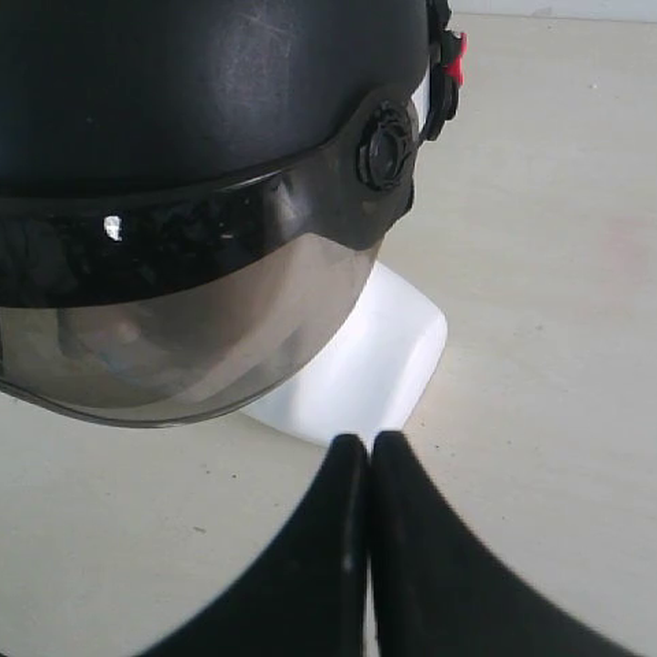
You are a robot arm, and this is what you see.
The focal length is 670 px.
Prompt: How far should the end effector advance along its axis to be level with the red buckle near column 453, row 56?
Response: 25 cm.

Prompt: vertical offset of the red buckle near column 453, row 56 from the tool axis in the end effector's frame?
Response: 7 cm up.

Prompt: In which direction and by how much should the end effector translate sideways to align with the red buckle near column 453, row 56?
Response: 5 cm to the right.

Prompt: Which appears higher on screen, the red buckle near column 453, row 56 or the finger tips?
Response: The red buckle near column 453, row 56.

